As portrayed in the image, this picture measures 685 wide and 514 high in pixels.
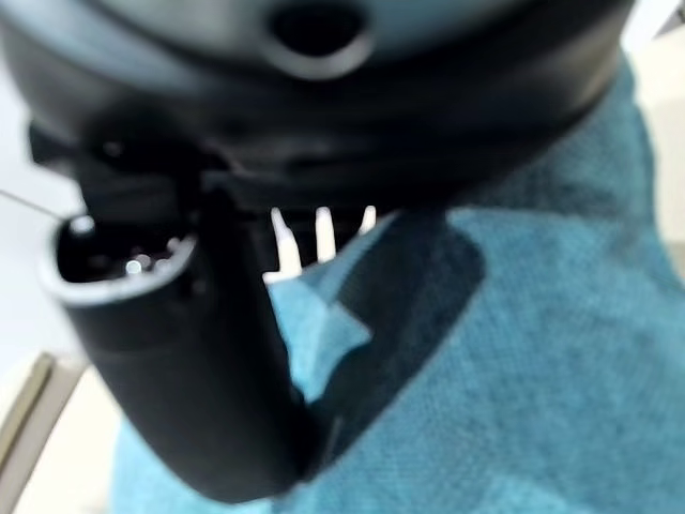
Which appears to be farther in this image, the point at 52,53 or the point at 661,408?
the point at 661,408

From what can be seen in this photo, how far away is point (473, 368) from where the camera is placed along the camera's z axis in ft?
0.284

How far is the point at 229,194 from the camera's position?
62 millimetres

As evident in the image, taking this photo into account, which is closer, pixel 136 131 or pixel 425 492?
pixel 136 131

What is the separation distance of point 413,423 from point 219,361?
58 mm

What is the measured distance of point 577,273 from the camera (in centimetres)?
8.6

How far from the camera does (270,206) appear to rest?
0.227 ft

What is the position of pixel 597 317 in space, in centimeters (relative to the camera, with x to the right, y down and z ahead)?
(7.0, 1.3, 8.8)

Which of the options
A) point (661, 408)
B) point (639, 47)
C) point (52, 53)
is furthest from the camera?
point (639, 47)

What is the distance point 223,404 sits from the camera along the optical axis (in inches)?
2.37

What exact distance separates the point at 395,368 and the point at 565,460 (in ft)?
0.162

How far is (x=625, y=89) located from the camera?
0.232ft

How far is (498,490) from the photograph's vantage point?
0.280 feet

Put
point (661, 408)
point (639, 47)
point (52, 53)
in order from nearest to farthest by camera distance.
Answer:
point (52, 53)
point (661, 408)
point (639, 47)

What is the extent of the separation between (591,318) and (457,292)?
0.121ft

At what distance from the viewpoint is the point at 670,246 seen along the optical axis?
0.367 ft

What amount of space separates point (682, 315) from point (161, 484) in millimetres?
163

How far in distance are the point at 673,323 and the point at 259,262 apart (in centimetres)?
11.1

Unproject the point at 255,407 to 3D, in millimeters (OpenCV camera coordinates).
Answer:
(-17, 27, 64)

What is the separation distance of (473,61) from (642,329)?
8.9cm

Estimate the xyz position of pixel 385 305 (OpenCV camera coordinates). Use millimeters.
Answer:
(13, 11, 97)

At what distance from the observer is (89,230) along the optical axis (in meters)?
0.057

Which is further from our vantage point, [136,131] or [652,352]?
[652,352]
